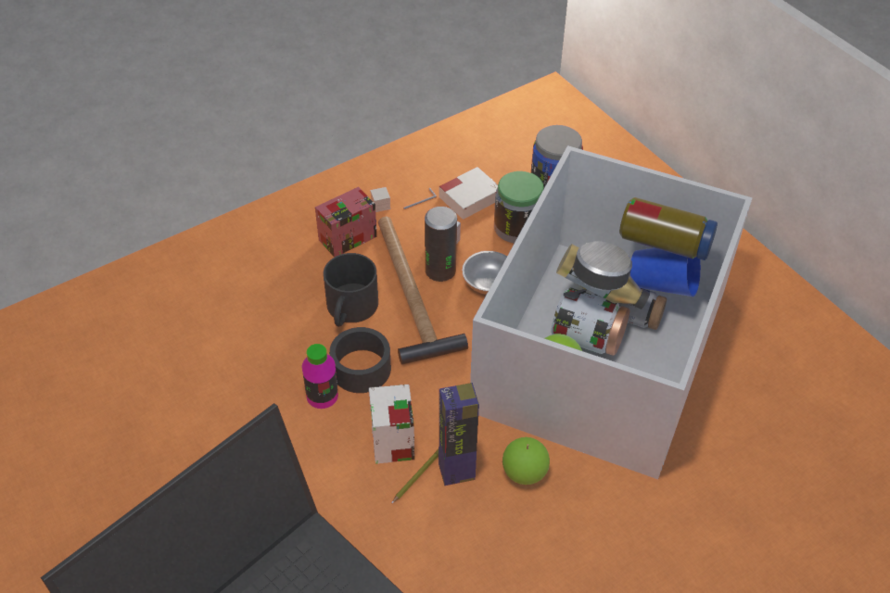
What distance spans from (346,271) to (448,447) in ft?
1.410

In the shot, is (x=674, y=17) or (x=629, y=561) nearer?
(x=629, y=561)

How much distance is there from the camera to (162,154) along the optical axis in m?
3.290

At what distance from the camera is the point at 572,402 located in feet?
5.057

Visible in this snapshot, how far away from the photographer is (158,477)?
5.198ft

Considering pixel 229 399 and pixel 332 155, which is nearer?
pixel 229 399

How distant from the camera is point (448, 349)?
172.3cm

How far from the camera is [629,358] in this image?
68.25 inches

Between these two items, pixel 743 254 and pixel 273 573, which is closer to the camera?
pixel 273 573

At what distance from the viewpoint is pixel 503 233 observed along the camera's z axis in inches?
74.44

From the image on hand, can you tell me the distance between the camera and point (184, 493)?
4.419 feet

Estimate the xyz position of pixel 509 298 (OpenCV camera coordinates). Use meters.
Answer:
(0.098, 0.004, 1.645)

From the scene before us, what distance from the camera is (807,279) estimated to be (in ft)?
6.170

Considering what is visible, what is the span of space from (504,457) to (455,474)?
7.5 cm

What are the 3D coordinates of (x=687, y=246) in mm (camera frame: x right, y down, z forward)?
(365, -76, 1633)

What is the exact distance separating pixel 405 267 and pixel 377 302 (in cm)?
8.1

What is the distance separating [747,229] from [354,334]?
0.756m
